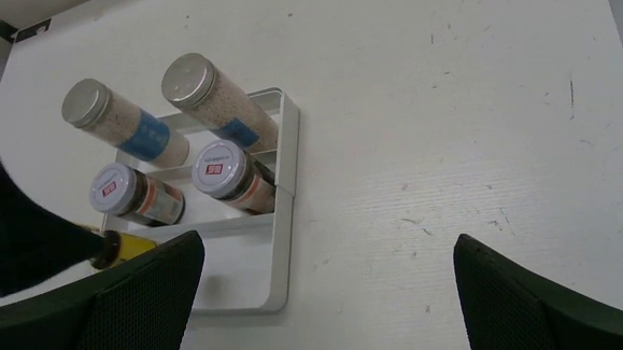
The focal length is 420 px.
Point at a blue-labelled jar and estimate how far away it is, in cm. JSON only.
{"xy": [94, 109], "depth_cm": 46.1}
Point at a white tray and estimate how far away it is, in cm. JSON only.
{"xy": [244, 277], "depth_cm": 49.4}
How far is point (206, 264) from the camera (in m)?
0.521
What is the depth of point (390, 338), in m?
0.411
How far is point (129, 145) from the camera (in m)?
0.519
